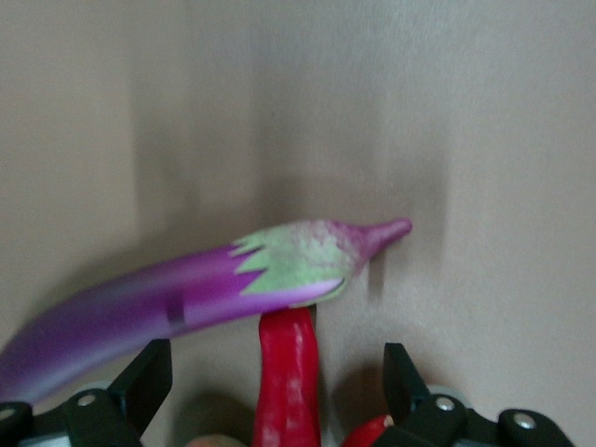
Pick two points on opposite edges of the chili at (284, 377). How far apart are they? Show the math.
Real size ≈ 2.6 cm
Endpoints: (261, 377), (318, 377)
Size in the image = 318 - 261 = 57 px
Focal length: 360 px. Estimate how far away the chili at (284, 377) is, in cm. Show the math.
Depth = focal length * real size / size in the image = 360 * 2.6 / 57 = 16.4 cm
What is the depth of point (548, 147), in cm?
15.7
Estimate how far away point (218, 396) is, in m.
0.207
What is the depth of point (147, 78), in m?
0.179
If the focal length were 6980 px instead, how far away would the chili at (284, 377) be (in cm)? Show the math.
Depth = focal length * real size / size in the image = 6980 * 2.6 / 57 = 318.4 cm
